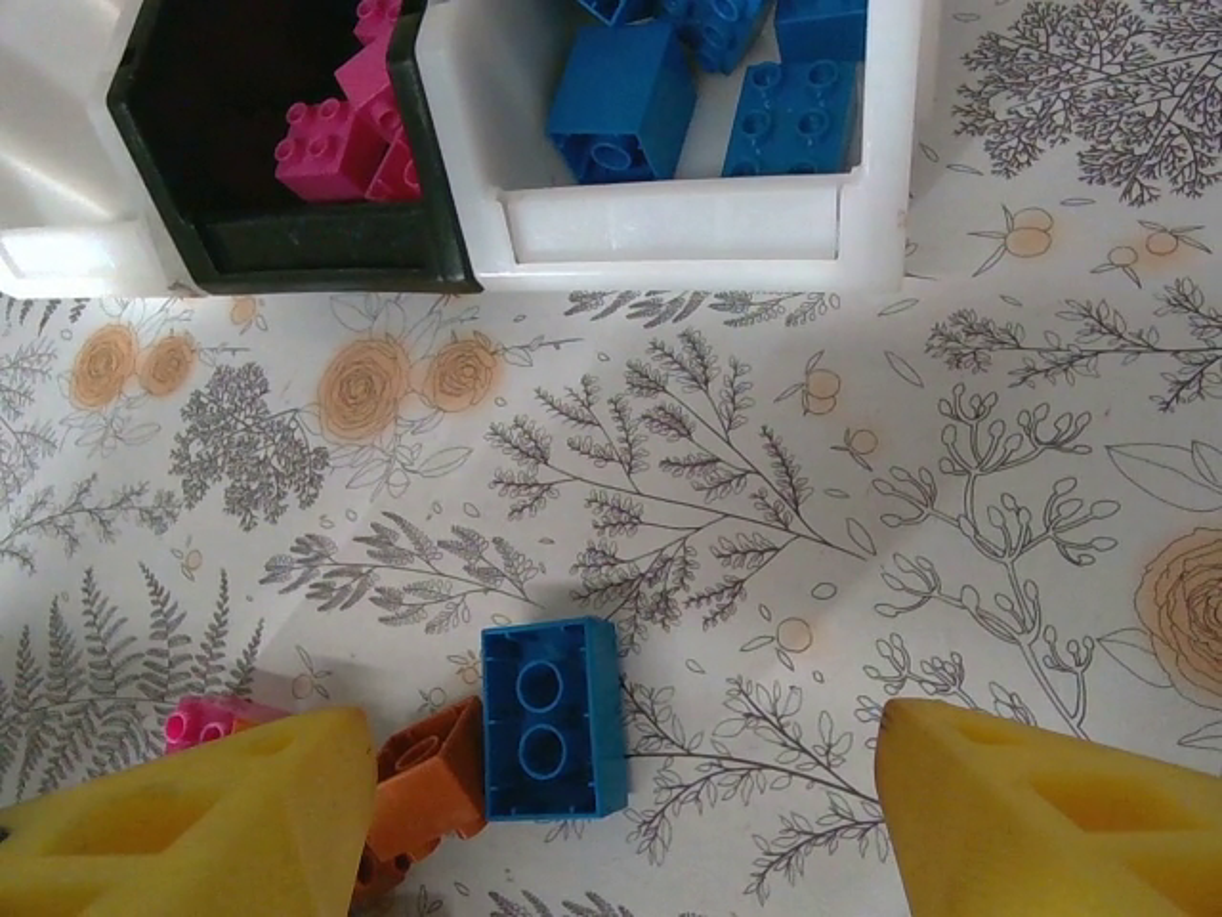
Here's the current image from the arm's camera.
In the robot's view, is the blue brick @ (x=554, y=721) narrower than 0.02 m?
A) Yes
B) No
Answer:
B) No
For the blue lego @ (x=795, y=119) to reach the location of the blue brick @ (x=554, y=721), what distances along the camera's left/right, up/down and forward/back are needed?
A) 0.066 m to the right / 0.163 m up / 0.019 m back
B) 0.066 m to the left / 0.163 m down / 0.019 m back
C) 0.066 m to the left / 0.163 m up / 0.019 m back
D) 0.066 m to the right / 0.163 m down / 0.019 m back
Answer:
B) 0.066 m to the left / 0.163 m down / 0.019 m back
